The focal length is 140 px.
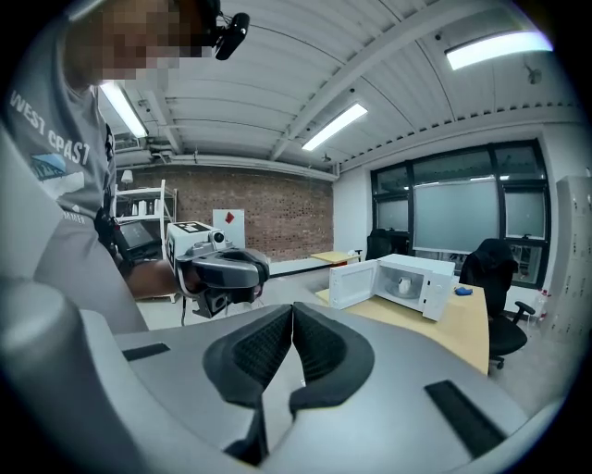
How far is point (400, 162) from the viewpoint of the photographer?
8.177ft

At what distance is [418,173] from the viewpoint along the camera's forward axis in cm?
224.5

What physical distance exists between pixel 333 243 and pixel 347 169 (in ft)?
7.068

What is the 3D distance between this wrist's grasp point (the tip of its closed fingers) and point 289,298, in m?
2.527

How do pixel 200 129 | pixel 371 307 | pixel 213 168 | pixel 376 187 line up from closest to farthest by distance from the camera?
pixel 371 307 < pixel 200 129 < pixel 213 168 < pixel 376 187

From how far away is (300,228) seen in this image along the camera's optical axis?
11.826ft

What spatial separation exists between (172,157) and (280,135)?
6.778 feet

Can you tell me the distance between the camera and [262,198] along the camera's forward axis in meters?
3.118

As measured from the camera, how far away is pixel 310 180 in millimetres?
3677

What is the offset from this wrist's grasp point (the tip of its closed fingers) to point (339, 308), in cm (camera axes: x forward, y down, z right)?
(60.3, 36.5, 26.2)

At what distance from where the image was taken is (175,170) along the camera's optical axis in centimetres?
219.9

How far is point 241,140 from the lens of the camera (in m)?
2.337

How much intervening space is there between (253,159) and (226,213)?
1.252m

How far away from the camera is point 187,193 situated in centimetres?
237.4

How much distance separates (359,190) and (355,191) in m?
0.119

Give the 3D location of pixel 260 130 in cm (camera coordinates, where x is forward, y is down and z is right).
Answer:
(205.6, -179.6, -58.6)

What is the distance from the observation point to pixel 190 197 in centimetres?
240.6

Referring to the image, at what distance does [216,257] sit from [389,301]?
993 millimetres

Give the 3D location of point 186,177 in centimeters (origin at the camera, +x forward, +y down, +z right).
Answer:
(232.8, -116.2, -220.4)

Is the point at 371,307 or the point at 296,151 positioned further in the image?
the point at 296,151

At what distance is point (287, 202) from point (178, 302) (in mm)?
3112

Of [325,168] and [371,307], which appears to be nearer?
[371,307]

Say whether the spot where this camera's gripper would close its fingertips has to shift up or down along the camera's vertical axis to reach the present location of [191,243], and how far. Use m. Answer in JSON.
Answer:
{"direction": "up", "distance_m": 0.040}

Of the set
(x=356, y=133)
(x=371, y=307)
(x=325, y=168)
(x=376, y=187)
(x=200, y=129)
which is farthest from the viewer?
(x=325, y=168)

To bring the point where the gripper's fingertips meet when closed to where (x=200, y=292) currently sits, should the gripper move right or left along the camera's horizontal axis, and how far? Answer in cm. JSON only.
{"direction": "left", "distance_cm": 13.3}

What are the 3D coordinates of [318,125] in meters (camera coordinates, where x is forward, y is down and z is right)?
(2.012, -1.848, 0.413)

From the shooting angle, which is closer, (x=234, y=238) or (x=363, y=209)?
(x=234, y=238)
